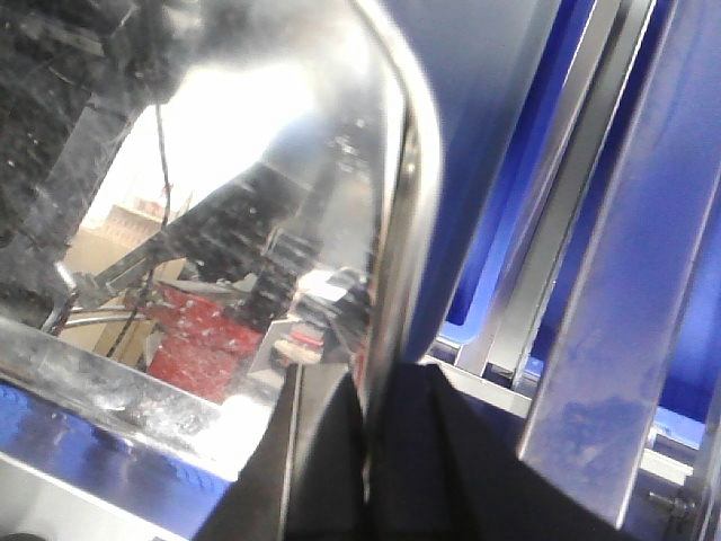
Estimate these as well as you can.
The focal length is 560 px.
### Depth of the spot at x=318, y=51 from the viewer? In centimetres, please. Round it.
17 cm

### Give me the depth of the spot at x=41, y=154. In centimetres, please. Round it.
20 cm

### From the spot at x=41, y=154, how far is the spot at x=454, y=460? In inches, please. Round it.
7 in

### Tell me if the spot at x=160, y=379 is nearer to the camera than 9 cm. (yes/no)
no

